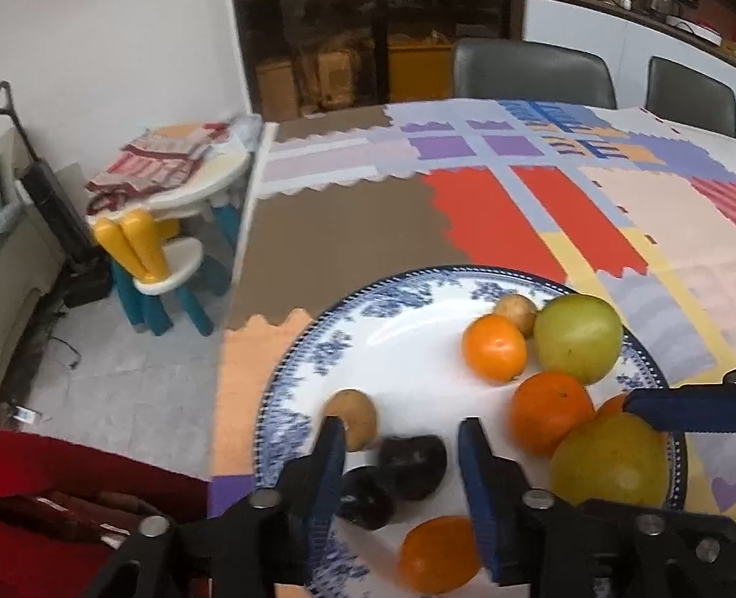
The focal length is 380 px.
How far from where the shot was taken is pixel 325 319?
218 millimetres

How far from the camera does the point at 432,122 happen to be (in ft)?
1.557

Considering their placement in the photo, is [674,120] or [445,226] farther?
[674,120]

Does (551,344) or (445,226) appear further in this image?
(445,226)

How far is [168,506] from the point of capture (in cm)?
28.4

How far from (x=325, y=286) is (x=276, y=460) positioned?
128 mm

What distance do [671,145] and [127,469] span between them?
0.860m

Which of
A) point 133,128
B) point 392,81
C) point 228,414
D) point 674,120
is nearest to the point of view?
point 228,414

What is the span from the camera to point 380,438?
174mm

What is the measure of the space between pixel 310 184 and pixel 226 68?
1237mm

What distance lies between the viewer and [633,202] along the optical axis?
1.042 feet

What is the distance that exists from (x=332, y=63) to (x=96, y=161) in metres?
1.118

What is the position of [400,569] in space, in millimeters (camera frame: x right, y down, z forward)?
(10, 99, 115)

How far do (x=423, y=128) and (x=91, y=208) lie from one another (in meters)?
1.096

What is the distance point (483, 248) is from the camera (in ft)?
0.900

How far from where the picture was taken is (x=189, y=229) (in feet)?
3.969

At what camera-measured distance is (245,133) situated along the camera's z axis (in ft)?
3.494

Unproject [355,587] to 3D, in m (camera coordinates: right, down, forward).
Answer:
(-0.008, 0.111, 0.118)

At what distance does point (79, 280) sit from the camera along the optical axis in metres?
1.436

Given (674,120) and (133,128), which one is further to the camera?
(133,128)

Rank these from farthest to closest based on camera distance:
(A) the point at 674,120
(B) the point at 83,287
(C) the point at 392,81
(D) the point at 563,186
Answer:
(B) the point at 83,287 → (C) the point at 392,81 → (A) the point at 674,120 → (D) the point at 563,186

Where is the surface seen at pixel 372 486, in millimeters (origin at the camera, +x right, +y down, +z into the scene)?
(1, 74, 139)

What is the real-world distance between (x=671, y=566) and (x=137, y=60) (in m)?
1.725
